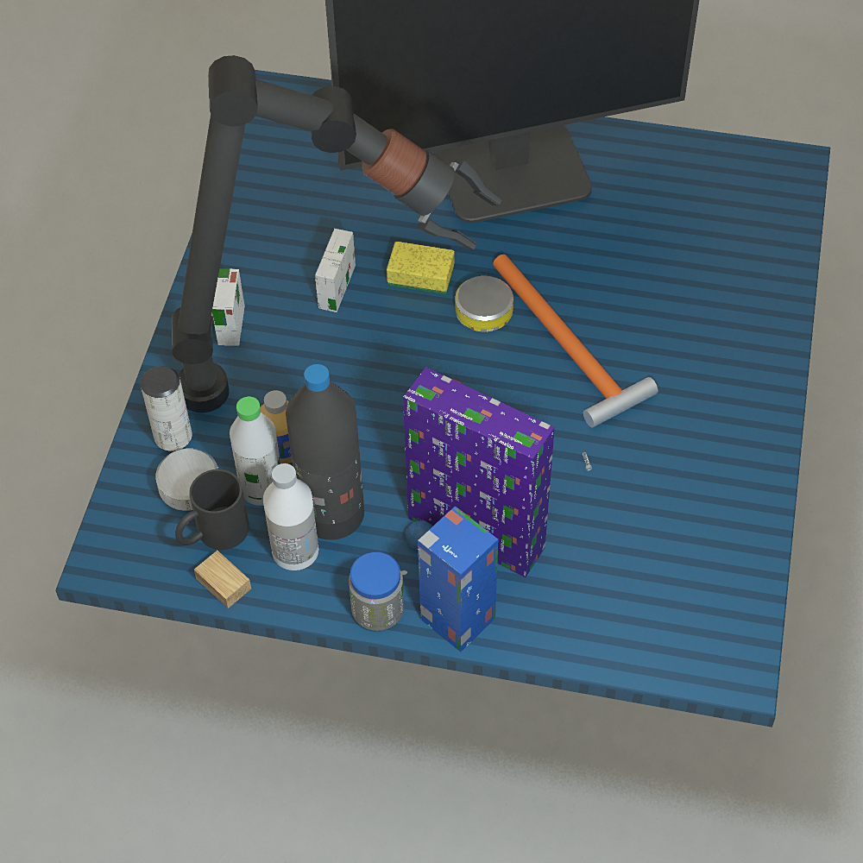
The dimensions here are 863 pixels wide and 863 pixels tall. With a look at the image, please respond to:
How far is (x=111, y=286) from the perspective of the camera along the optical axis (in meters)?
3.67

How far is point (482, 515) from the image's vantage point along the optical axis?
217.8 centimetres

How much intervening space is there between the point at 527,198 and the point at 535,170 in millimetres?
62

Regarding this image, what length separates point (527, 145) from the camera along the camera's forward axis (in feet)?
8.63

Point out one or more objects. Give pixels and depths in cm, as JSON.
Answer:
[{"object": "box", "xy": [457, 578], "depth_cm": 203.1}]

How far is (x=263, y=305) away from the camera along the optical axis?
251.6 cm

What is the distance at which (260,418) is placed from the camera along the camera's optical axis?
2.19 meters

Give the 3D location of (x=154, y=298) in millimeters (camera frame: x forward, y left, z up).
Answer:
(3650, 596, 287)

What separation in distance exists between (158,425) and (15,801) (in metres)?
1.01

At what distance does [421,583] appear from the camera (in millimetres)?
2125

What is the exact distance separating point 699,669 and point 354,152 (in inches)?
30.90

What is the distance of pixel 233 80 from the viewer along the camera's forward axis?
1931mm

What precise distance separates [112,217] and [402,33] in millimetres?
1575

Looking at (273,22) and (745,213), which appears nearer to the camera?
(745,213)

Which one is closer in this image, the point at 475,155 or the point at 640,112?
the point at 475,155

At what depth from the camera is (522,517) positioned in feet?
6.98

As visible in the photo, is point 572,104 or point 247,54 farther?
point 247,54

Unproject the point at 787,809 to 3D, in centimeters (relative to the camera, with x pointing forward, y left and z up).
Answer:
(295.9, -62.2, -66.1)
